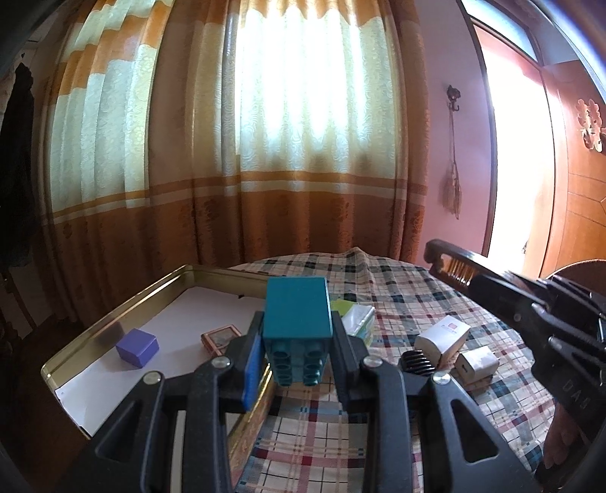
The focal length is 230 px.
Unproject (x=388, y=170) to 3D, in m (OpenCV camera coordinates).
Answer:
(0.299, -0.288, 0.673)

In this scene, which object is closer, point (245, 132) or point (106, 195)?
point (245, 132)

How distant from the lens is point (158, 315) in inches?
10.90

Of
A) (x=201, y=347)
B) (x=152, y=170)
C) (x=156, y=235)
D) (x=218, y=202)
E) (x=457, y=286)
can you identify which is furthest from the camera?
(x=218, y=202)

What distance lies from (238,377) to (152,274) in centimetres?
92.2

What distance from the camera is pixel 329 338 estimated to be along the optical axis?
0.10 meters

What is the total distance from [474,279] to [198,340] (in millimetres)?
271

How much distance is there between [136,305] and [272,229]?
0.58m

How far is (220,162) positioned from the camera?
69.9 cm

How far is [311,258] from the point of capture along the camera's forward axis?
0.51 m

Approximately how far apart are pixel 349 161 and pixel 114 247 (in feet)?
3.27

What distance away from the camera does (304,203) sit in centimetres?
72.9

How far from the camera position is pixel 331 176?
0.70m

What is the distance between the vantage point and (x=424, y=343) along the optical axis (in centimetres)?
22.3

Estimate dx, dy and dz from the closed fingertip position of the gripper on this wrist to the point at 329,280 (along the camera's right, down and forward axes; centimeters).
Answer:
(6.2, 0.4, 29.9)

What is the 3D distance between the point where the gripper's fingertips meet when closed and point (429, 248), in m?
0.10

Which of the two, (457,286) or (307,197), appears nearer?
(457,286)

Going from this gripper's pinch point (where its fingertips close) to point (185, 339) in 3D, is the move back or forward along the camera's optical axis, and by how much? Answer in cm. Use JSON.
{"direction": "forward", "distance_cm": 11.0}

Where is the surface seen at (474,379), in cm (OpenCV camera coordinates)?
(19.2, 12.9, 17.0)

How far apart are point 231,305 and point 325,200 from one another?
52.2cm

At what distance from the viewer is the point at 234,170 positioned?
2.250ft

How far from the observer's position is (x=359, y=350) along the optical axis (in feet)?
0.28

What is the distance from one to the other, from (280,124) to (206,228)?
431 mm

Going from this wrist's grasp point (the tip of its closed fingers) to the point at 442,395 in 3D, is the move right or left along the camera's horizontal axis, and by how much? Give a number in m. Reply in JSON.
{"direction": "right", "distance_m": 0.048}

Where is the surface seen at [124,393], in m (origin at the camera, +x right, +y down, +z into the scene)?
(-0.165, 0.128, 0.148)

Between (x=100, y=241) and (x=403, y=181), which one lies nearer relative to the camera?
(x=403, y=181)

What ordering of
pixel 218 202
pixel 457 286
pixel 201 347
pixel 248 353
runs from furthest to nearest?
pixel 218 202, pixel 201 347, pixel 457 286, pixel 248 353
